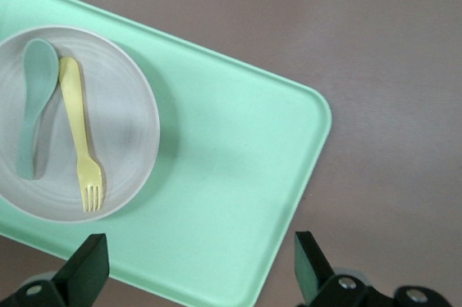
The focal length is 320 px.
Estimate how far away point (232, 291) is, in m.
0.35
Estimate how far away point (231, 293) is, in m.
0.35
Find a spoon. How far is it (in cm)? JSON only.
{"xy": [41, 60], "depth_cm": 31.0}
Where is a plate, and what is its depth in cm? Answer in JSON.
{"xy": [123, 128], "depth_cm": 33.1}
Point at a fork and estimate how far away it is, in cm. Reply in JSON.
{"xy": [88, 169], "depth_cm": 33.3}
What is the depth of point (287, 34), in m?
0.32
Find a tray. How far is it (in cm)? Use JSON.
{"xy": [196, 241], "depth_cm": 34.3}
